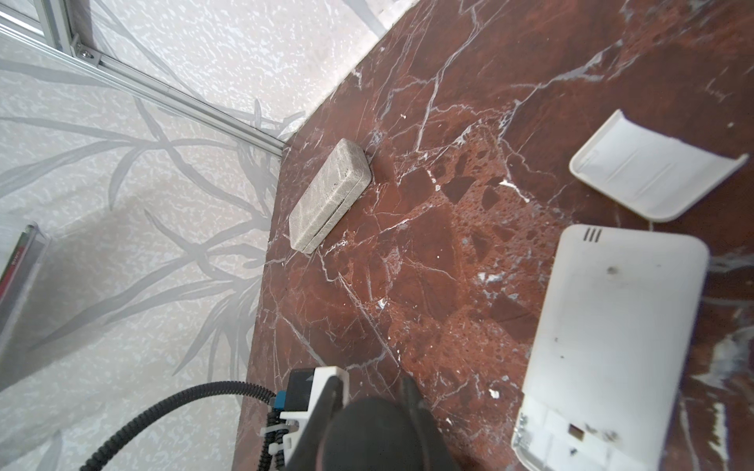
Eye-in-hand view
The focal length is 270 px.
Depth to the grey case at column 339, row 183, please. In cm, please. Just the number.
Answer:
32.7
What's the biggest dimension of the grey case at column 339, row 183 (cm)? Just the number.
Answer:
16.5
